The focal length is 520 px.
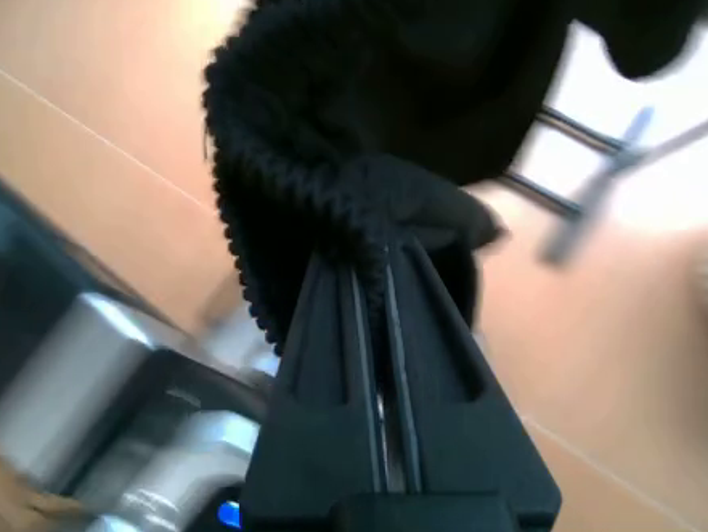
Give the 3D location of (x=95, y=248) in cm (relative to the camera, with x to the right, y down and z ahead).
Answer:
(-70.2, -4.8, 136.0)

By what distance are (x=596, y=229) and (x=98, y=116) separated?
128.7 cm

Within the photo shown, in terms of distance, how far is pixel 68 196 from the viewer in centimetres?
137.4

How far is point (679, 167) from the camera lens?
113.8 centimetres

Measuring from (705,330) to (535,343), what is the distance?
0.34 meters

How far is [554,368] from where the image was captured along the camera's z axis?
3.872 ft

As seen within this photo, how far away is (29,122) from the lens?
1393mm

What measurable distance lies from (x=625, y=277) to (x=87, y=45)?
1484mm

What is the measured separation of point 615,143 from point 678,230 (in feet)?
0.75

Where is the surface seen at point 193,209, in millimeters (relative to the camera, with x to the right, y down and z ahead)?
(-418, -146, 1318)

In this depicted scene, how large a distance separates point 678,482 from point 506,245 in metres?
0.62

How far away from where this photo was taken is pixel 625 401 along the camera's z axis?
3.798 ft

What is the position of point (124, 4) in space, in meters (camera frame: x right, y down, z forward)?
(-0.626, -0.713, 1.357)

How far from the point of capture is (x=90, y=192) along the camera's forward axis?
136.4 cm

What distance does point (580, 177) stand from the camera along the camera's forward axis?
1169mm

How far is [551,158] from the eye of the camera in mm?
1180

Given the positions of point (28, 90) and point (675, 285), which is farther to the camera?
point (28, 90)

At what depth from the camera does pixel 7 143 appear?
1.40 m

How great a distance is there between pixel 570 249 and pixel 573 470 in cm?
48.9

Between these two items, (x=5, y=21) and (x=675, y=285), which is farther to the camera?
(x=5, y=21)

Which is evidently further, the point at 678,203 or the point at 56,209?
the point at 56,209
